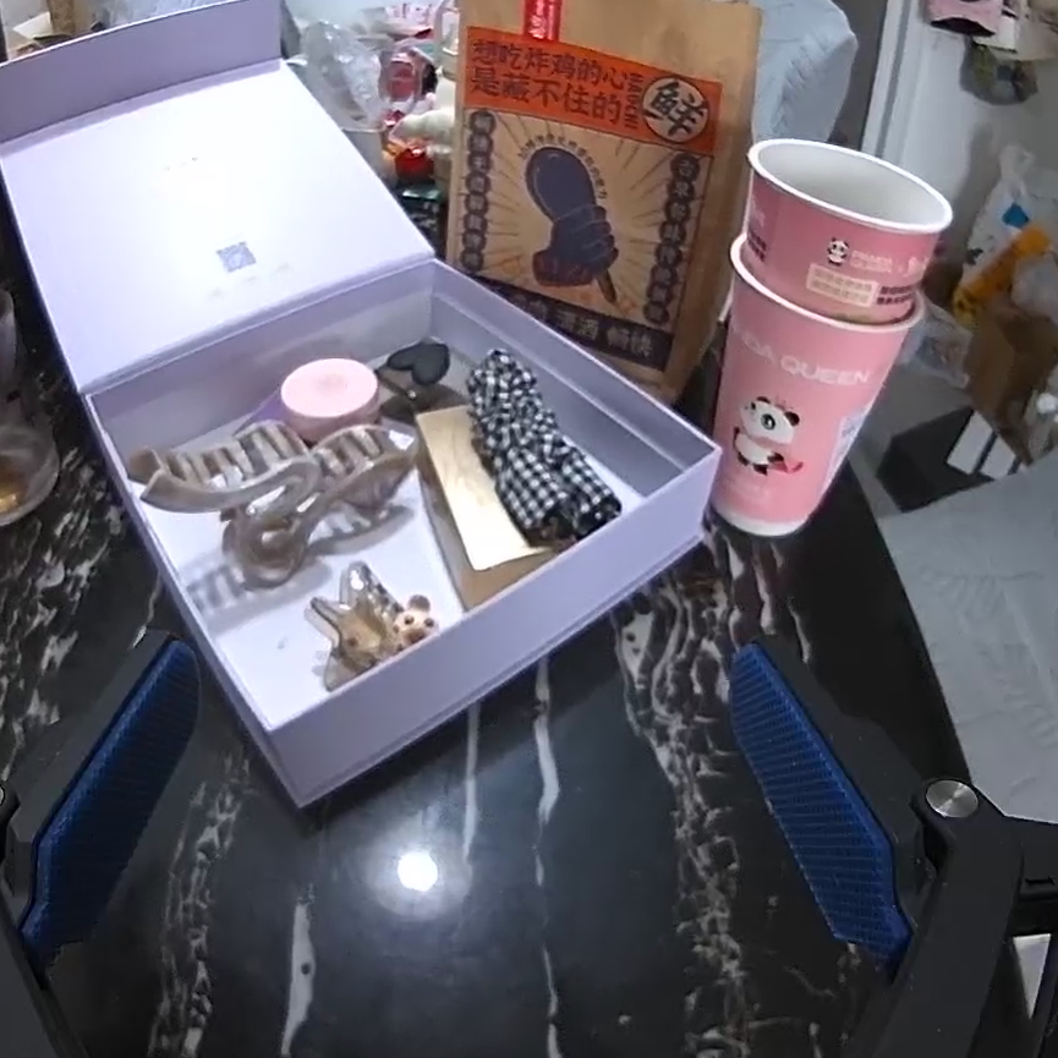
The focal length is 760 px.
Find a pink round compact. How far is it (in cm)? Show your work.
Pixel: (328, 396)
Edge pixels: (285, 411), (376, 378)
Size in pixels = √((376 − 285)² + (411 − 378)²) = 97 px
Actual size ≈ 4.9 cm
Depth = focal length × actual size / size in pixels = 760 × 4.9 / 97 = 38.4 cm
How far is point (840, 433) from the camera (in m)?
0.30
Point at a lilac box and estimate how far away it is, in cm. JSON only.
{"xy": [206, 231], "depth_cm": 40.7}
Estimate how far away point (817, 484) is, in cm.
32.2
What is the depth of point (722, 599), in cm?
32.2
